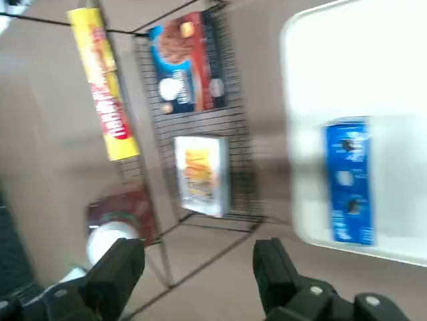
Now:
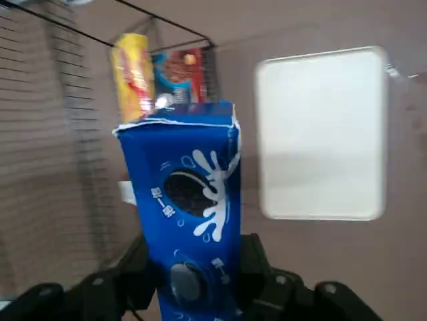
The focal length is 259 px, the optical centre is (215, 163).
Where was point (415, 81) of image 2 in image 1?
out of view
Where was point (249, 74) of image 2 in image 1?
[275, 39]
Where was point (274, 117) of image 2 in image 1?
[312, 102]
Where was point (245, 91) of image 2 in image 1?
[270, 66]
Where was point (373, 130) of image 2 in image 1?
out of view
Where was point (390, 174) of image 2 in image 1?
out of view
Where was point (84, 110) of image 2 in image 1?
hidden
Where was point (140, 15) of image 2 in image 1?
out of view
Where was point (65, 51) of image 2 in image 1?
hidden
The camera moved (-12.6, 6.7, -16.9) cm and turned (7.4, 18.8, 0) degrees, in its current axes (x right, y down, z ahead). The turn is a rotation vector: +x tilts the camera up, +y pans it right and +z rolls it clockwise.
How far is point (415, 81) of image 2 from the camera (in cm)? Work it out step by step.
In image 1: out of view, so can't triangulate
Estimated depth: about 52.5 cm
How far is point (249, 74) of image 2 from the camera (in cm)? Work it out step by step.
In image 1: (275, 39)
Lens distortion: small
Corrected for the turn = (275, 39) rotated by (-7.4, -18.8, 0) degrees = (188, 80)
Parallax in x = 188 - 249 = -61 px
Pixels from centre = 188 - 215 = -27 px
Depth = (focal length * move right - pixels from centre * move ahead) / parallax = (259 * (-12.6) - (-27) * (-16.9)) / (-61) = (-3263.4 - 456.3) / (-61) = -3719.7 / (-61) = 61.0 cm
